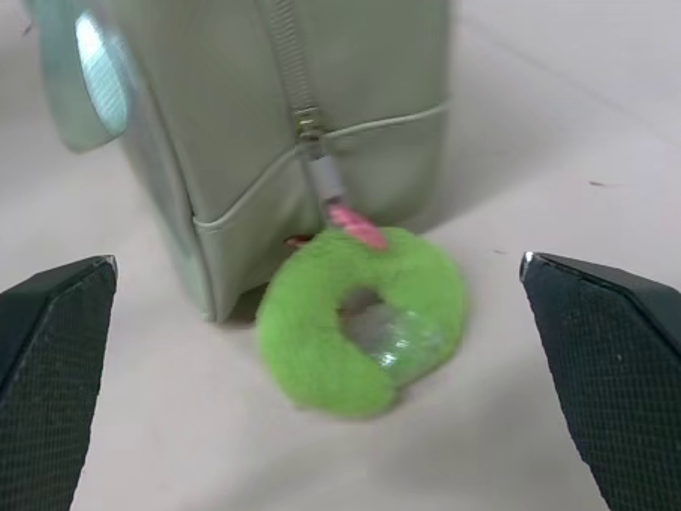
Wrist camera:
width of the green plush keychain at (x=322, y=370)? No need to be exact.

Approx. 7 cm

